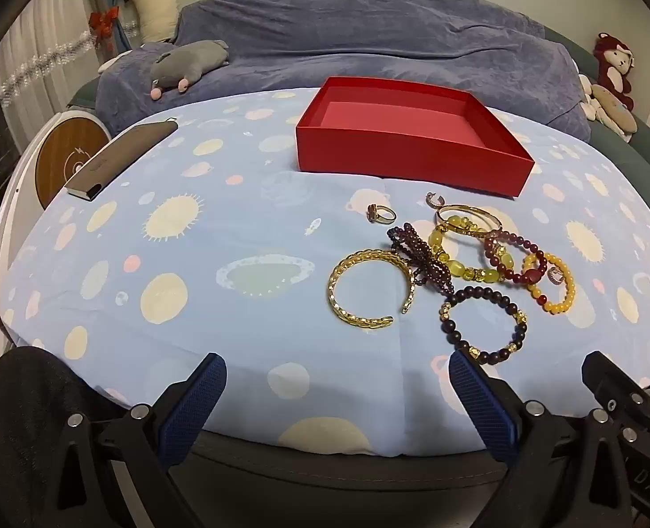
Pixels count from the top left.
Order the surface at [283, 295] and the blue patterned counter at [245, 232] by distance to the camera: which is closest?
The surface at [283, 295] is in front.
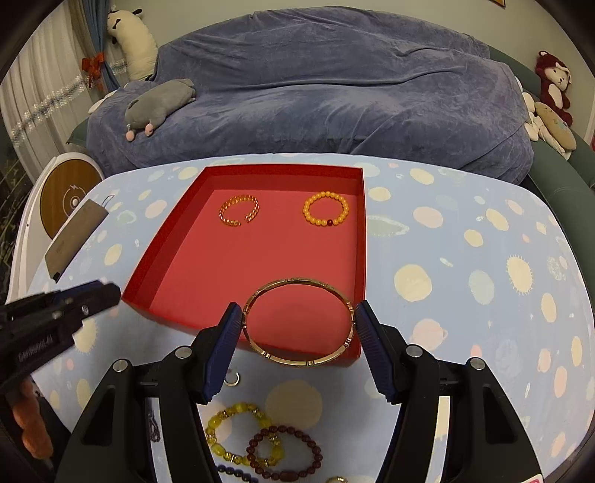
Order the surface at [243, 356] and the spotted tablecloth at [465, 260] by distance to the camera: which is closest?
The surface at [243, 356] is in front.
